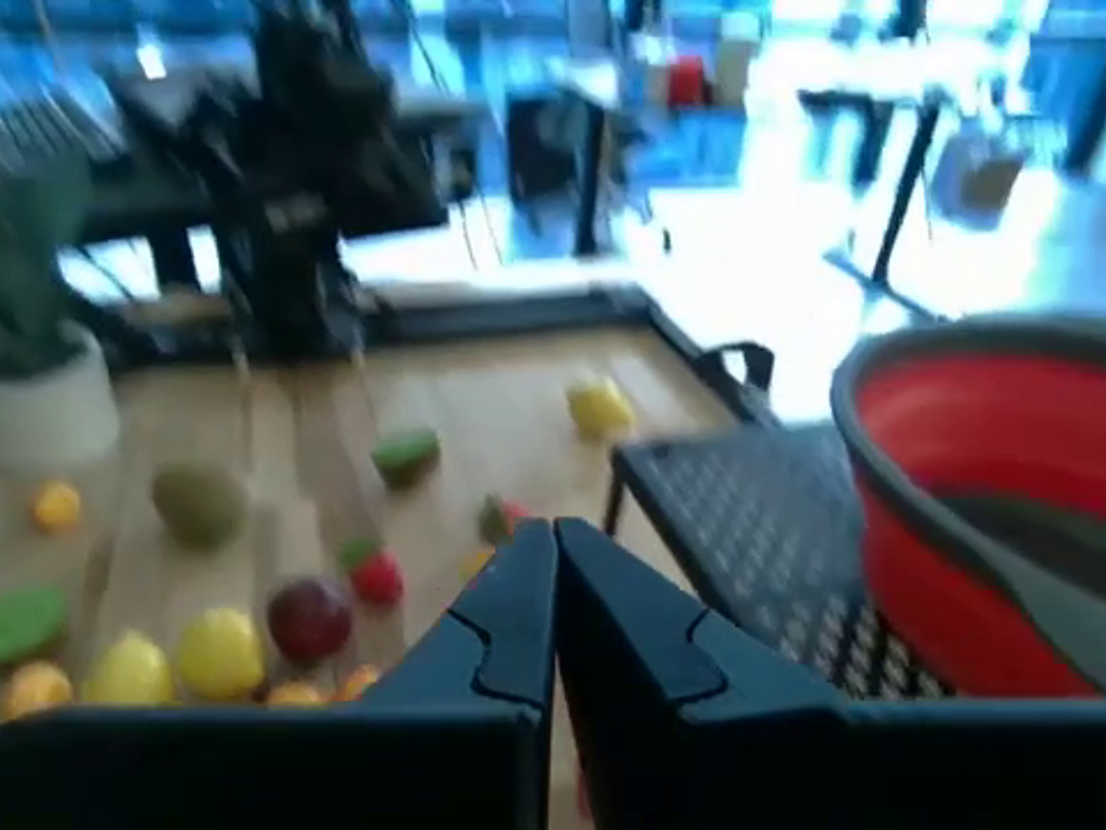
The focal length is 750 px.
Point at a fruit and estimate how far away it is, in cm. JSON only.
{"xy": [217, 653], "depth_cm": 38.2}
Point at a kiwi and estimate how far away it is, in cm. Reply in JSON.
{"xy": [12, 632], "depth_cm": 38.9}
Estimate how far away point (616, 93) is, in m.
2.41
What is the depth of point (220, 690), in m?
0.38
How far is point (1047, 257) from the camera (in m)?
3.47
